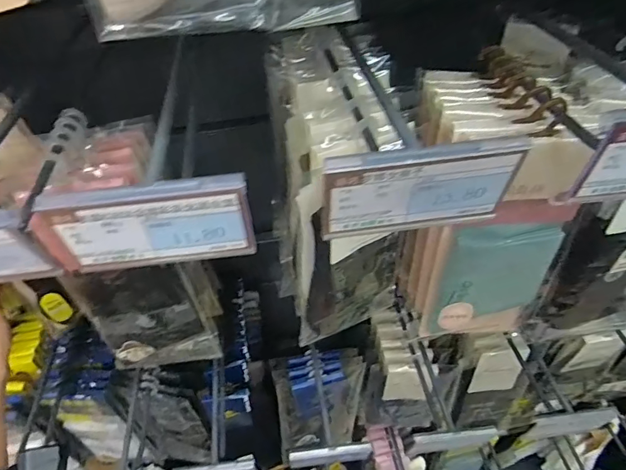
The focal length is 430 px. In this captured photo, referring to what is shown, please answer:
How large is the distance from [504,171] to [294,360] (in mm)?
416

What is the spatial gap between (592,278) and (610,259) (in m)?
0.020

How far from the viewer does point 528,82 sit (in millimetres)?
307

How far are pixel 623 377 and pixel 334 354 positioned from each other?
486 mm

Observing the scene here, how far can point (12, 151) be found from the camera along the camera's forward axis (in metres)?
0.366

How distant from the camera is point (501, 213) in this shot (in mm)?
351

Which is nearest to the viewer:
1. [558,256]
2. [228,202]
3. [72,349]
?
[228,202]

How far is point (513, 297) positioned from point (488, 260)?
0.207 ft

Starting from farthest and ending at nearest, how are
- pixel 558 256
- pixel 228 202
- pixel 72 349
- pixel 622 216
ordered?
pixel 72 349 → pixel 558 256 → pixel 622 216 → pixel 228 202

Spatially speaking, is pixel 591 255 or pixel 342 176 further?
pixel 591 255

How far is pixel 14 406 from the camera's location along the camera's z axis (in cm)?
51.7

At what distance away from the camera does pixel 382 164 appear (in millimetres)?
170

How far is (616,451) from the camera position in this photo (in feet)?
2.779

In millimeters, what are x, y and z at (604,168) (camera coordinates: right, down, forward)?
(122, -27, 193)

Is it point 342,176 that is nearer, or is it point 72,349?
point 342,176

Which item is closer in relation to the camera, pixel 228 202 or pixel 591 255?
pixel 228 202

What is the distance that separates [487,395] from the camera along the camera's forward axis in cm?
60.7

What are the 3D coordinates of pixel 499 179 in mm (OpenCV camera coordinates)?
(77, -22, 186)

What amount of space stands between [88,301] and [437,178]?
0.964 feet

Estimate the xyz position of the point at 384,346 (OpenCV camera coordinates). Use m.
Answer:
(0.092, 0.146, 0.564)

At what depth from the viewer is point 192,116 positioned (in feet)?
1.319

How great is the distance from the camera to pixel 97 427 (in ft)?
1.858

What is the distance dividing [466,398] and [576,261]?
323 millimetres
